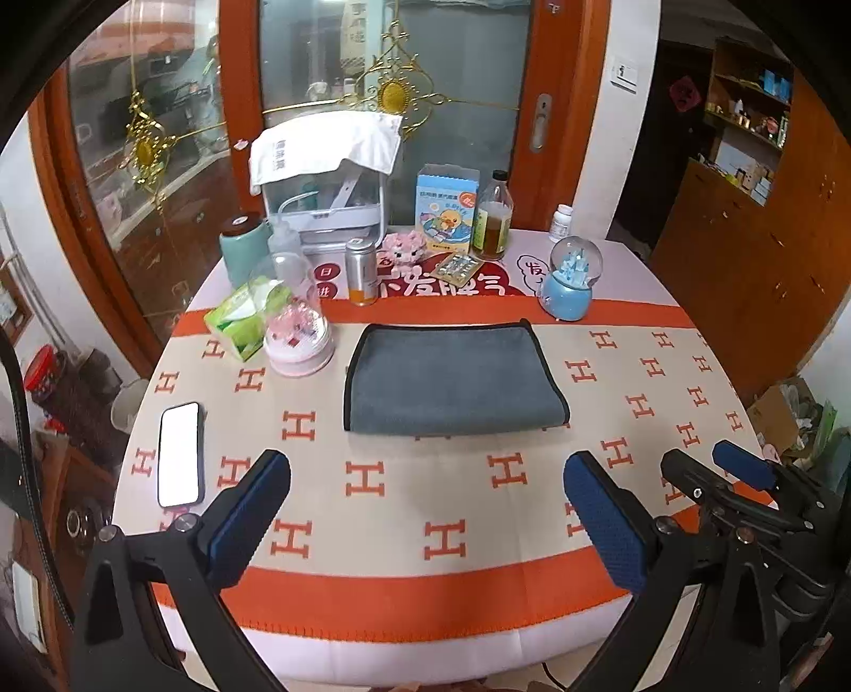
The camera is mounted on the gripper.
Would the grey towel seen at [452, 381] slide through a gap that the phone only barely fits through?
No.
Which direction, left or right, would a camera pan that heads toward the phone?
Left.
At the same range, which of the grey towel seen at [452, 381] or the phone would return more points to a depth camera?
The grey towel.
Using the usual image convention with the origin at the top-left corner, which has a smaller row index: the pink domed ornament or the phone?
The pink domed ornament.
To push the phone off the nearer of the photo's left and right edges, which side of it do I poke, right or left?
Right.
